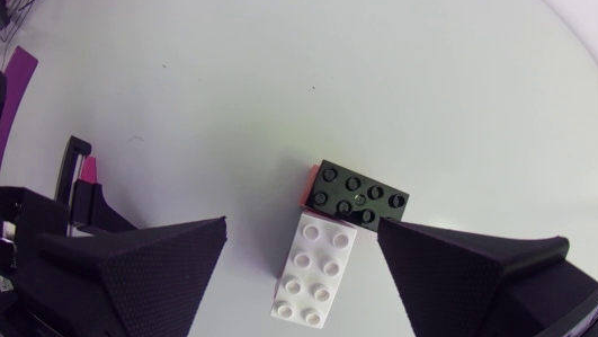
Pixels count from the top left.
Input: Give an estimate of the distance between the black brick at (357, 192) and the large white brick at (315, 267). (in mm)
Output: Roughly 55 millimeters.
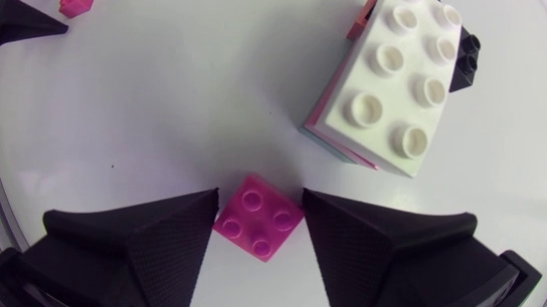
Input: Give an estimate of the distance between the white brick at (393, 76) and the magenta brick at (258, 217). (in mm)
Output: Roughly 85 millimeters.
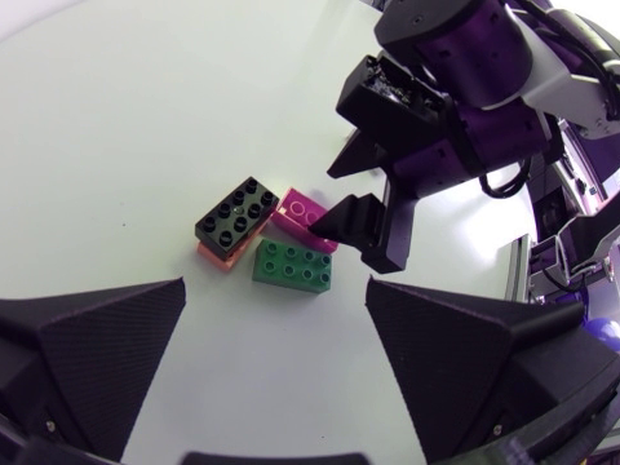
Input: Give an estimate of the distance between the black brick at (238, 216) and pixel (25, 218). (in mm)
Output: Roughly 199 millimeters.
